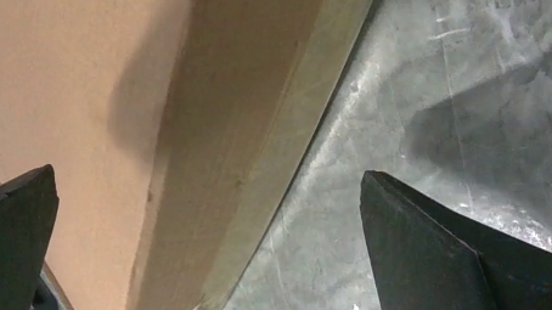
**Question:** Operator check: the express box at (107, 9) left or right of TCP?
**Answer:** Left.

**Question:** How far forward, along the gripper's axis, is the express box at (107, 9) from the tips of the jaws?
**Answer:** Roughly 3.0 cm.

